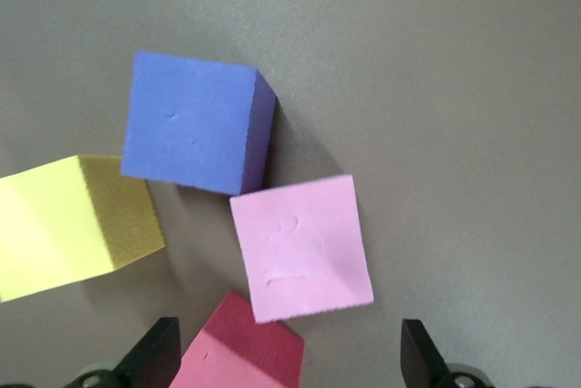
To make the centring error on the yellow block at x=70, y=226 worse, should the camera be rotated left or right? right
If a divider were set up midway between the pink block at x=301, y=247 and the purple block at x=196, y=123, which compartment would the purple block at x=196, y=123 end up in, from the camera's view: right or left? left
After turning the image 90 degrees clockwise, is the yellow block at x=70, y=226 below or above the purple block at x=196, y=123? above
